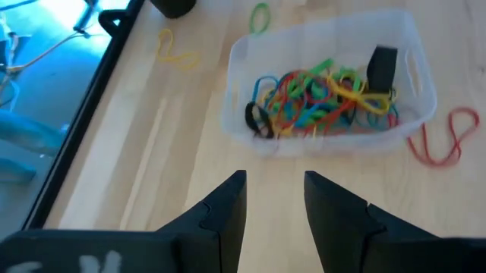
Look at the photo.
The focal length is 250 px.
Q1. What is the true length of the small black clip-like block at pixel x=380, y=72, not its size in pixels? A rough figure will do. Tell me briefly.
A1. That's around 53 mm.

